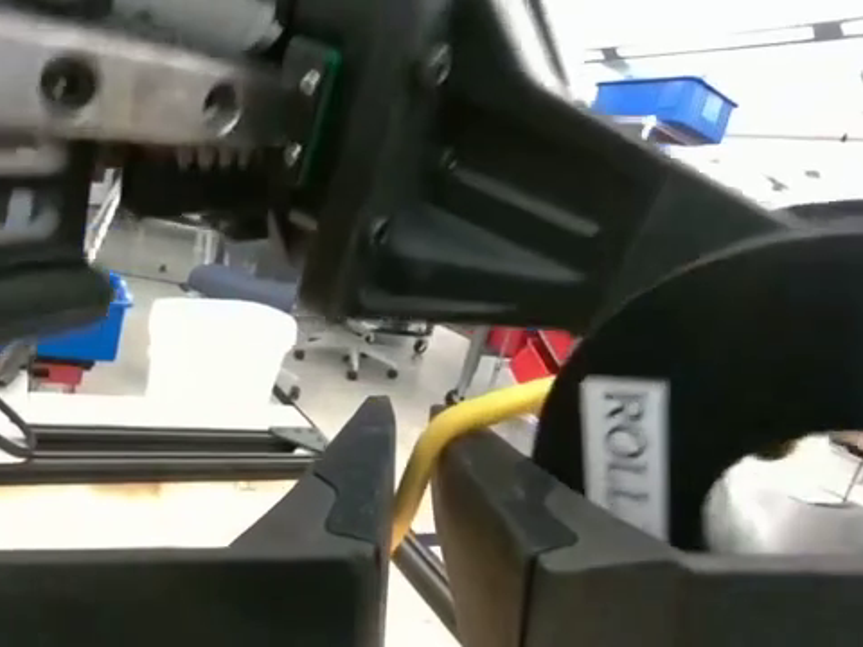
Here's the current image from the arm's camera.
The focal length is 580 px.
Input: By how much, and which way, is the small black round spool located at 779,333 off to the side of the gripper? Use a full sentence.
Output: The side offset from the fingertips to the small black round spool located at 779,333 works out to 1.7 inches to the right.
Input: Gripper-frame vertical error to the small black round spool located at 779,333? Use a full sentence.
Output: The gripper-frame vertical offset from the gripper line to the small black round spool located at 779,333 comes out to 1.2 inches up.
